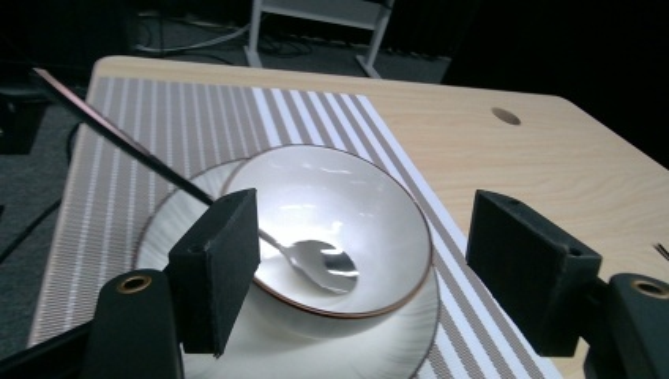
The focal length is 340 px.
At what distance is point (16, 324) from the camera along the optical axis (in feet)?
2.42

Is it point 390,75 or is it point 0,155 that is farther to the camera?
point 390,75

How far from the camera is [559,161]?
472mm

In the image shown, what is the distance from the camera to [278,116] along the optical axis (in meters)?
0.37

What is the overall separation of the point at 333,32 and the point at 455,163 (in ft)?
7.30

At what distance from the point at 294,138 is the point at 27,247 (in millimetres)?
915

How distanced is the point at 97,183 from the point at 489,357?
0.992ft

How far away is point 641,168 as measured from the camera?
1.742ft

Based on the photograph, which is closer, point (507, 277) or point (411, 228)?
point (507, 277)

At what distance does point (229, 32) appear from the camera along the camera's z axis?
2.06m

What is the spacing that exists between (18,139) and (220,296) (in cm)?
142.3

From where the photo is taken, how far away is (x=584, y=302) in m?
0.07

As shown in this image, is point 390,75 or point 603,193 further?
point 390,75

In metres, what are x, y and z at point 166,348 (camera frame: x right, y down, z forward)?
(-0.024, 0.022, 0.048)

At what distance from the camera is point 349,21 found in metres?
1.98

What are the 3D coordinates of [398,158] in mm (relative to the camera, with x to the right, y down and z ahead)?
(69, -34, 372)

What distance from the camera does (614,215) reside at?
1.339ft

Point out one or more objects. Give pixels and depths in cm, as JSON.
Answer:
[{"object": "spoon", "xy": [316, 264], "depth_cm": 20.2}]
